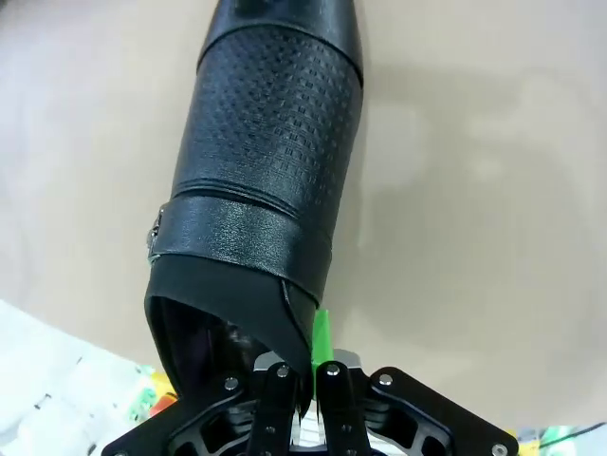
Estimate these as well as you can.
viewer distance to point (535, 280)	17.3 cm
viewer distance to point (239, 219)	10.4 cm
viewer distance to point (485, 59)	14.2 cm
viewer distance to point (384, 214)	18.6 cm
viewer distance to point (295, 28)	11.4 cm
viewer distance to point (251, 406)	9.0 cm
